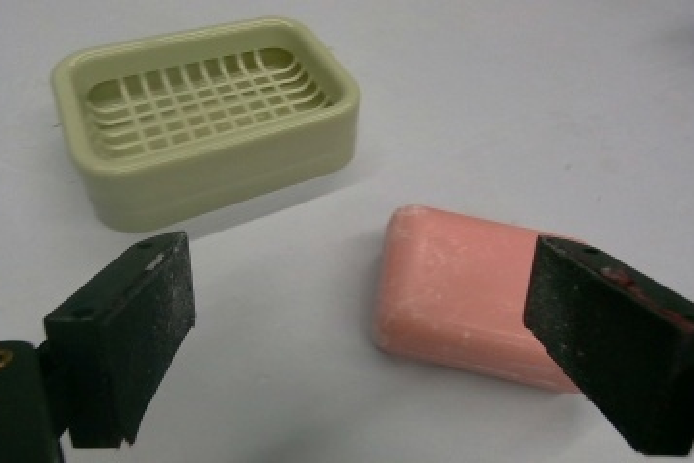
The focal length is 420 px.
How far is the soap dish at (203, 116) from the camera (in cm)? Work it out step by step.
Physical size ≈ 12.0 cm
Edge pixels: (71, 156), (342, 68)
Size in pixels = √((342 - 71)² + (156 - 68)²) = 285 px
Depth = focal length · physical size / size in pixels = 420 · 12.0 / 285 = 17.7 cm
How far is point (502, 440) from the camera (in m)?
0.136
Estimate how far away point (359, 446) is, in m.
0.132
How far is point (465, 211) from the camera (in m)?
0.192
